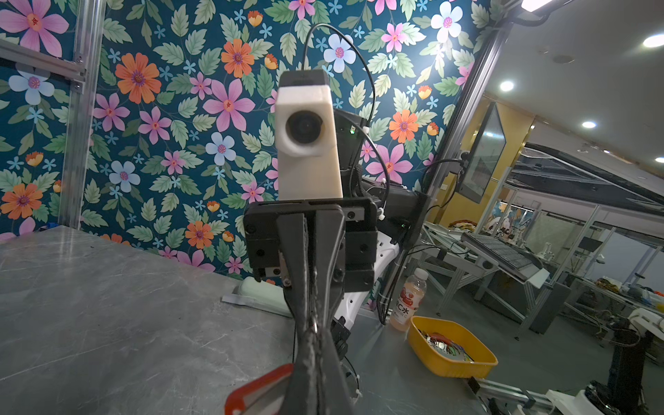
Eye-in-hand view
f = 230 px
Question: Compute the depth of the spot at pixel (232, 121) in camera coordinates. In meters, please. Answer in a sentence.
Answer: It's roughly 0.676 m from the lens.

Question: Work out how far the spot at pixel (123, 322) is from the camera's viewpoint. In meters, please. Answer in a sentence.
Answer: It's 0.463 m away.

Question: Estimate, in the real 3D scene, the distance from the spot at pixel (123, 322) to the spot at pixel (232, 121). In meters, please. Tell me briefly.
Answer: ~0.518 m

